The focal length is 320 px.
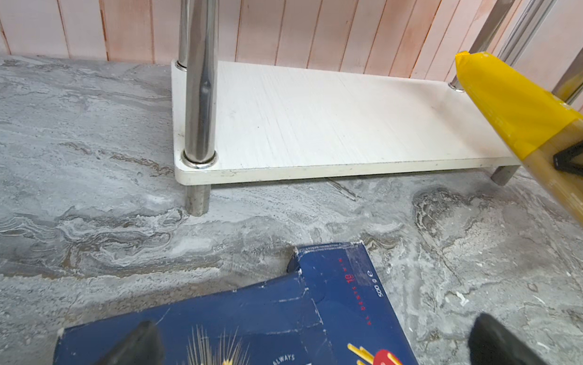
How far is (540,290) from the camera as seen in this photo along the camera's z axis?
34.1cm

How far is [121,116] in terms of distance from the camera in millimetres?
391

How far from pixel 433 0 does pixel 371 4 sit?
0.14 m

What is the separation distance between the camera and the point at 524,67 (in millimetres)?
714

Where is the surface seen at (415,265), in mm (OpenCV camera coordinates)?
(131, 81, 329)

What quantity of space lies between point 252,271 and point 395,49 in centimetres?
54.9

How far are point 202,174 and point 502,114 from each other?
337mm

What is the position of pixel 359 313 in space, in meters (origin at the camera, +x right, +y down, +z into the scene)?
(0.051, 0.090, 0.241)

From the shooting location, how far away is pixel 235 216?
0.33 meters

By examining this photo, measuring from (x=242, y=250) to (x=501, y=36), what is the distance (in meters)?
0.83

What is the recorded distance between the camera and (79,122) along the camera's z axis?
1.217 feet

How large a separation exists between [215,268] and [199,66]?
15.9 centimetres

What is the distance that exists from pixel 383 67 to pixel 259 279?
0.54 m

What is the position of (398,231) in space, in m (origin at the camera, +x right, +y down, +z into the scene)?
(0.122, 0.051, 0.356)

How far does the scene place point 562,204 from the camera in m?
0.30

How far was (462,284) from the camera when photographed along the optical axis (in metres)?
0.32

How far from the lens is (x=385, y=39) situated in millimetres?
614

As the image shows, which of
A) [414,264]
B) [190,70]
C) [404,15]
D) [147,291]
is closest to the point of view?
[190,70]

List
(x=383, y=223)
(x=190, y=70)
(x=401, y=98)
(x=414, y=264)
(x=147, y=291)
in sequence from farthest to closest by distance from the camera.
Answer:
(x=401, y=98) → (x=383, y=223) → (x=414, y=264) → (x=147, y=291) → (x=190, y=70)

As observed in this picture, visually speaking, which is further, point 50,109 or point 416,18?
point 416,18

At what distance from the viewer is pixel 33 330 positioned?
233mm

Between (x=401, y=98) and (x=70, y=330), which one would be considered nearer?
(x=70, y=330)

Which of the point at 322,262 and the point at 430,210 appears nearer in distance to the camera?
the point at 322,262
